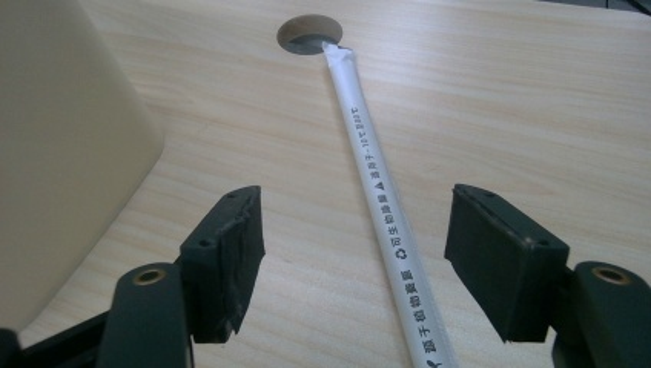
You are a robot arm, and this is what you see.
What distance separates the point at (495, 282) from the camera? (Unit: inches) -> ~3.0 inches
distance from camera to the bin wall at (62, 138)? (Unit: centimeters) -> ~13.8 centimeters
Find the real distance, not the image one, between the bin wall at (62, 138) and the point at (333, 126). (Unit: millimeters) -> ~135 millimeters
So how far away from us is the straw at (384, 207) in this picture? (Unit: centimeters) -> ~16.4 centimeters
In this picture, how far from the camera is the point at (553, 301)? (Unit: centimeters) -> ~6.9 centimeters
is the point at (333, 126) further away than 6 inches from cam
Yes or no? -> yes
